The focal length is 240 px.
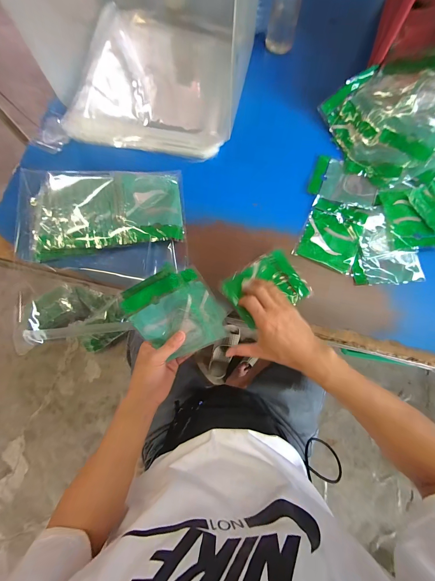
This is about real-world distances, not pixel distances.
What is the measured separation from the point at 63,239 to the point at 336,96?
61.2 centimetres

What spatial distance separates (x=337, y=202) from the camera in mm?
483

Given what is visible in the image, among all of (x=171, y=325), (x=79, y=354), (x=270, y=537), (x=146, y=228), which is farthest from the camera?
(x=79, y=354)

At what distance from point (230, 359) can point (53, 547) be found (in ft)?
2.70

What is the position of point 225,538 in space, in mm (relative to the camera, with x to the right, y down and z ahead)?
(10, 273, 252)

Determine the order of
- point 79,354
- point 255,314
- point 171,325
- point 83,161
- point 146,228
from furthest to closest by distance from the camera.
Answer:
1. point 79,354
2. point 83,161
3. point 146,228
4. point 171,325
5. point 255,314

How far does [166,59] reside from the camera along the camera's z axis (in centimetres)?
68.9

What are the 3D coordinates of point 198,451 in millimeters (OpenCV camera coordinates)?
(-31, 278, 405)

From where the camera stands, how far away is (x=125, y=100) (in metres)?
0.67

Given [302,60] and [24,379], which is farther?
[24,379]

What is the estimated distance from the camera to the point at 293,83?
628mm

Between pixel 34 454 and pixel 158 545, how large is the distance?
47.10 inches

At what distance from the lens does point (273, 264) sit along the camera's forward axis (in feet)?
1.48

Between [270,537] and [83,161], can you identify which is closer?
[270,537]

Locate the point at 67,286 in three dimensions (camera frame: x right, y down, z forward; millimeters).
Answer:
(-687, -10, 1163)

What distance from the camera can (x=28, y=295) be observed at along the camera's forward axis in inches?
44.71

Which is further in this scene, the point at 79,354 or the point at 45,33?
the point at 79,354

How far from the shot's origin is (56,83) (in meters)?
0.51

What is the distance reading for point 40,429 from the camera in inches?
42.45

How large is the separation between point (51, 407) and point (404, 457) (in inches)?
52.43

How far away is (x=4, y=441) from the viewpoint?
3.503 ft

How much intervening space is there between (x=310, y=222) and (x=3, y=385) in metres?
1.50

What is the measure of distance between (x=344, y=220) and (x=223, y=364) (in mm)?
795
